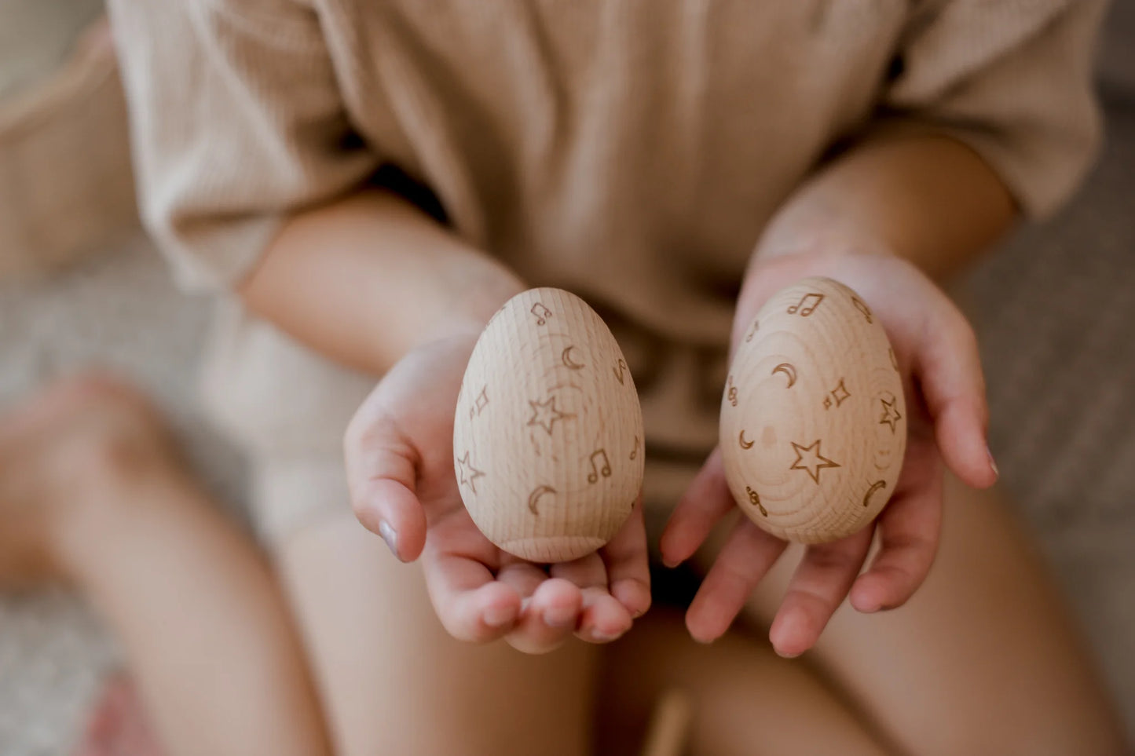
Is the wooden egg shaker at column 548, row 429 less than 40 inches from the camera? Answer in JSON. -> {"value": true}
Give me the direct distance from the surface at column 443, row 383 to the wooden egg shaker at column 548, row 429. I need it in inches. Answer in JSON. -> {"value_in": 1.8}
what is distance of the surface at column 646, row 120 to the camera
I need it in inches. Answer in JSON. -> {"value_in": 19.2}
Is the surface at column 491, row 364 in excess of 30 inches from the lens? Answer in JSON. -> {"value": false}
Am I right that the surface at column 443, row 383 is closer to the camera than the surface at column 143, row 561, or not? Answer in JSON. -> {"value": true}
